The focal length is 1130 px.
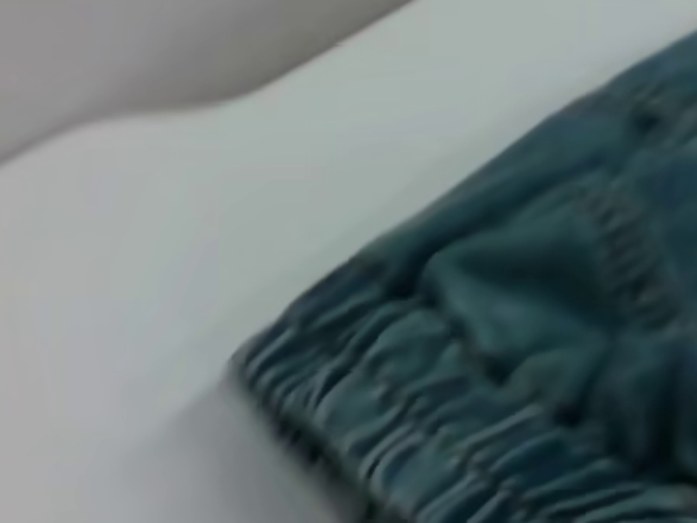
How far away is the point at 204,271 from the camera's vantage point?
0.325 m

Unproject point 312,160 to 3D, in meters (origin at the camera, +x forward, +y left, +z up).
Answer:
(0.349, 0.011, 0.031)

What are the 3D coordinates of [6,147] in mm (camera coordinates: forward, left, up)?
(347, 105, 35)

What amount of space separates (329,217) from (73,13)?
3.76 inches

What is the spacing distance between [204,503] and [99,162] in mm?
120

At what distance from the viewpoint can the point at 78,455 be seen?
0.290 m

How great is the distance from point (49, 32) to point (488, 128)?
13.6 cm

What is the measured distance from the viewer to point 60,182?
1.130 feet

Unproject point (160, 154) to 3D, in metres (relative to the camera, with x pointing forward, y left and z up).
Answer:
(0.351, 0.059, 0.033)

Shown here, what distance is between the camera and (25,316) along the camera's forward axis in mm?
315

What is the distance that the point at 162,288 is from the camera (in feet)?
1.056

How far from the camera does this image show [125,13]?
34.1 cm

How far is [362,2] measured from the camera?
1.305 feet

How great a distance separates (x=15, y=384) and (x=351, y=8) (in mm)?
178

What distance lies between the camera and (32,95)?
34.0 cm

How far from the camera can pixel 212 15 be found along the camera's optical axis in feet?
1.185

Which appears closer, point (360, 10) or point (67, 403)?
point (67, 403)

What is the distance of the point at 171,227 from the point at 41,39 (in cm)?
6.6

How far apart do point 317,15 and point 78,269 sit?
5.01 inches
